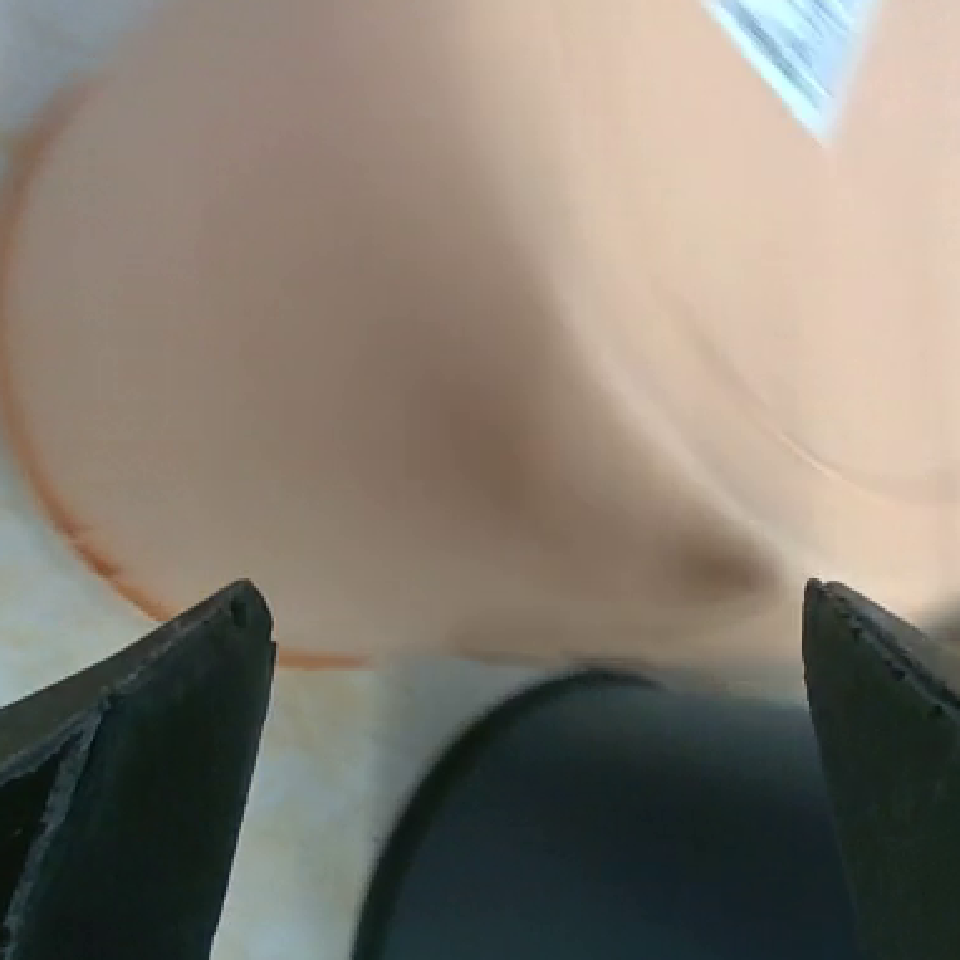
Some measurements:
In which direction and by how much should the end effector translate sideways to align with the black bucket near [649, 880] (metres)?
right 0.034 m

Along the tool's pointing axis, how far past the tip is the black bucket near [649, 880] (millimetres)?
16 mm

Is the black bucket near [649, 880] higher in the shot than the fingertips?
no

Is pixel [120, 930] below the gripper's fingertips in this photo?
yes

